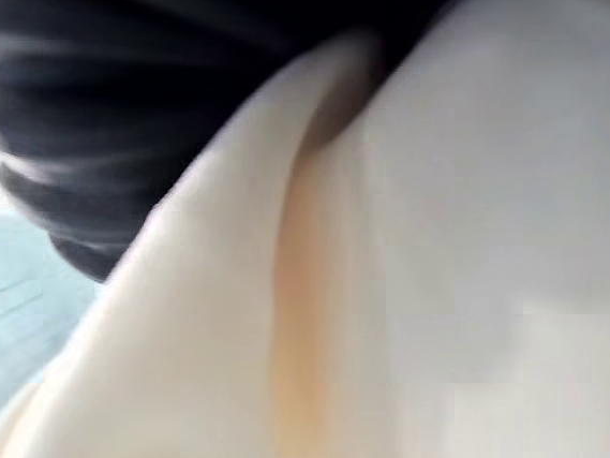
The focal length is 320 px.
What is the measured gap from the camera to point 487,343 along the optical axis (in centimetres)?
4.8

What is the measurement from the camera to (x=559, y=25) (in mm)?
57

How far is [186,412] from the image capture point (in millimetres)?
44

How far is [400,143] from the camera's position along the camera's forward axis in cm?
5.8

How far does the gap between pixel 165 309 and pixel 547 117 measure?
6.7cm

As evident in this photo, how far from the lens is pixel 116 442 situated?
0.126 ft

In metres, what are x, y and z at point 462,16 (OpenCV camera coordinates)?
(0.030, -0.040, 0.062)

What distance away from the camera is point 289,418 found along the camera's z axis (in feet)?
0.149

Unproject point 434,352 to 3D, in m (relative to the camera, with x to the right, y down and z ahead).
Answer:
(0.020, 0.019, 0.049)

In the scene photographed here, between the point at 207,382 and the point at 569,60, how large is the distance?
0.078 meters

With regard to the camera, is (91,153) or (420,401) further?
(91,153)

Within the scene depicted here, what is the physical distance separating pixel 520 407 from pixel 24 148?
0.307 ft

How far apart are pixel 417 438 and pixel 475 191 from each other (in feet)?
0.130

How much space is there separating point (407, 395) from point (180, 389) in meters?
0.033

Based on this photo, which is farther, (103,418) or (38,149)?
(38,149)

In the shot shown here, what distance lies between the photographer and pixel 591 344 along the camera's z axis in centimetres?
4.4

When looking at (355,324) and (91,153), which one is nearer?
(355,324)

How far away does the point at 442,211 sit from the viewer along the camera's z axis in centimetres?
5.5

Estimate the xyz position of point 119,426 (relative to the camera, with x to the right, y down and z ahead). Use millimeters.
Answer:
(-23, 24, 39)

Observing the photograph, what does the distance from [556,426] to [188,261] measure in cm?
5.6

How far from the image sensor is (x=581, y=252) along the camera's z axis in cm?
4.8
